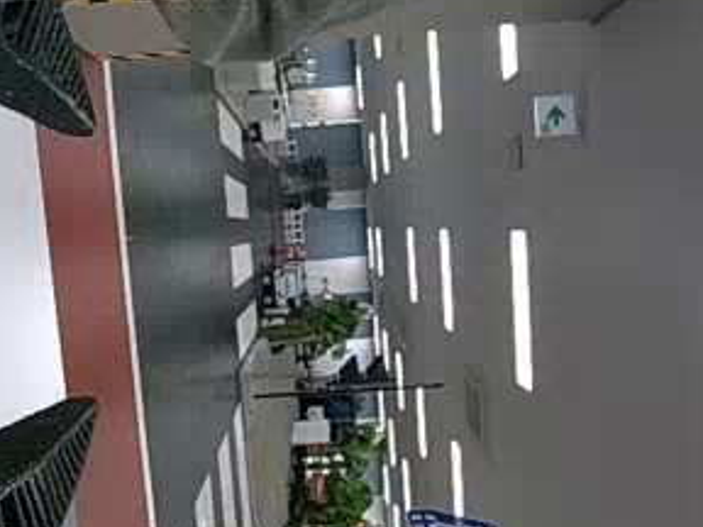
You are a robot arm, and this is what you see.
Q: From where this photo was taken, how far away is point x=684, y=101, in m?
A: about 2.303 m
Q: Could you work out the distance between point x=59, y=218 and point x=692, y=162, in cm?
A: about 271.6 cm
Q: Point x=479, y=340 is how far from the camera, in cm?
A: about 547.8 cm
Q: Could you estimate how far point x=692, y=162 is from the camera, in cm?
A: about 229.9 cm
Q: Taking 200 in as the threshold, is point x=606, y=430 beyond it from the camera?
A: no
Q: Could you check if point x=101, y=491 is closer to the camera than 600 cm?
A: yes
